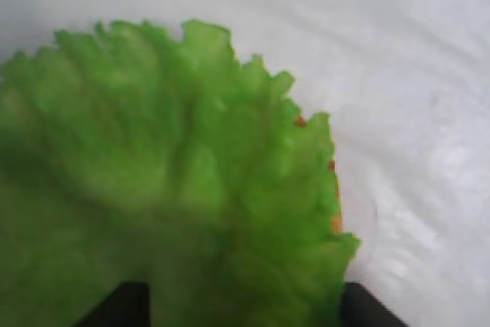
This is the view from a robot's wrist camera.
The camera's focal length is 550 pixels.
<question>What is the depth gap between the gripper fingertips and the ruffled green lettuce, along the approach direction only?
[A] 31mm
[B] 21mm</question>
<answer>B</answer>
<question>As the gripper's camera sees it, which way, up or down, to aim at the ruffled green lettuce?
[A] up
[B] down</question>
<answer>A</answer>
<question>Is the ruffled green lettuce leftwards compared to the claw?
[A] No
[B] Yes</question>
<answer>B</answer>
